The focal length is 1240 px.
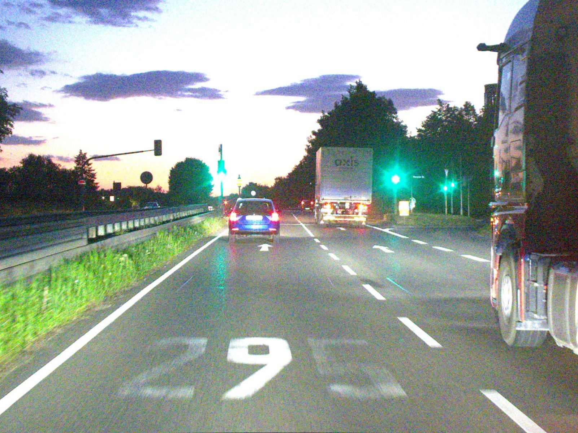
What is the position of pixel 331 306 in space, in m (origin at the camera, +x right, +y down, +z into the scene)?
(0.60, 1.27, 17.52)

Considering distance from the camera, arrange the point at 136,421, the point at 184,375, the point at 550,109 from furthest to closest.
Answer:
the point at 550,109 → the point at 184,375 → the point at 136,421

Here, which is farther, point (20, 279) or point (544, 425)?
point (20, 279)

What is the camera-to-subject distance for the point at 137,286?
2016cm

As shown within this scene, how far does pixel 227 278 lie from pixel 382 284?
3.13m

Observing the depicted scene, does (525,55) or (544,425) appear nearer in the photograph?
(544,425)

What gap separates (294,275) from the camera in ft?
79.0

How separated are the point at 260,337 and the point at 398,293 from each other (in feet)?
22.1

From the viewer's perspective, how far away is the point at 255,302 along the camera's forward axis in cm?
1798

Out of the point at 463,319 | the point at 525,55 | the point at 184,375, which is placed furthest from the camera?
the point at 463,319

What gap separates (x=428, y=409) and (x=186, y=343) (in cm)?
444

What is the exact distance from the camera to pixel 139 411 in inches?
346

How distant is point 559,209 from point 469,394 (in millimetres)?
2450

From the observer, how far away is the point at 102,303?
16.5 meters

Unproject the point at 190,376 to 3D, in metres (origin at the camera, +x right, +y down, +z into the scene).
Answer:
(-0.84, 1.36, 10.57)

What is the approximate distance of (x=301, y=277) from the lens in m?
23.5

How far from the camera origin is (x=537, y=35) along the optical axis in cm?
1231

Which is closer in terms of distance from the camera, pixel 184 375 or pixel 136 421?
pixel 136 421

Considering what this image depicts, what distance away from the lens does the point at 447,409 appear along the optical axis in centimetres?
905

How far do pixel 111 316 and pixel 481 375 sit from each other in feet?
20.3

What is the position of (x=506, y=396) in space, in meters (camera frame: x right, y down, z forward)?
(1.69, 1.39, 9.68)

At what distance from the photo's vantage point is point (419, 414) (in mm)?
8811

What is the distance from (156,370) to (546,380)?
3.35 m
